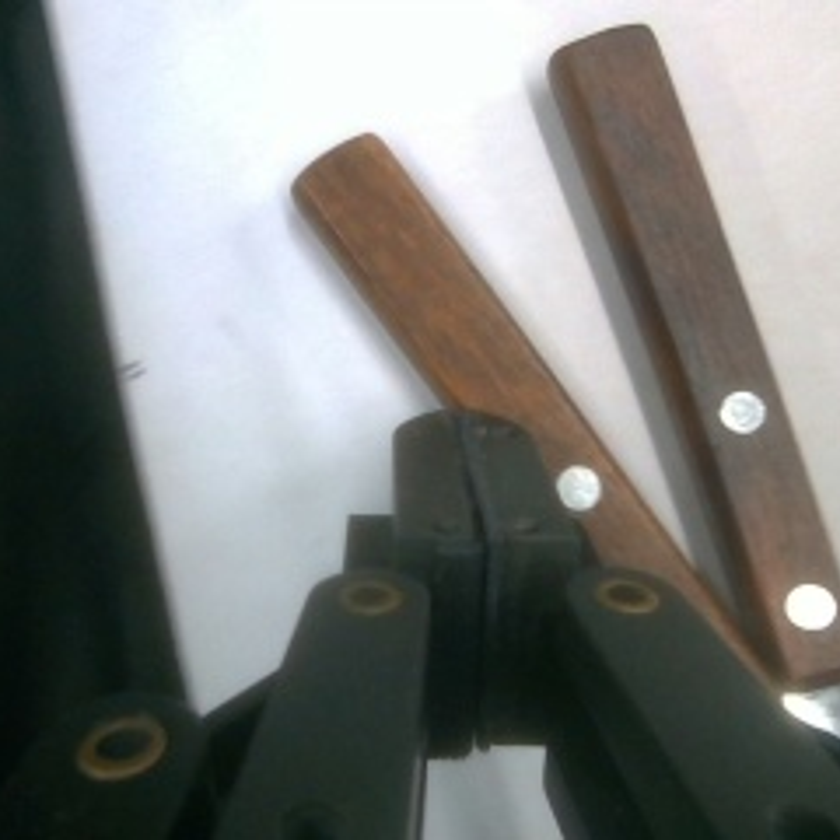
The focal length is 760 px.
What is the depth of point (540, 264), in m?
0.118
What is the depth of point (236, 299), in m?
0.120
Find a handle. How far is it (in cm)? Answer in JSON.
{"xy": [607, 71], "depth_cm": 11.2}
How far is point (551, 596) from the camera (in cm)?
7.3
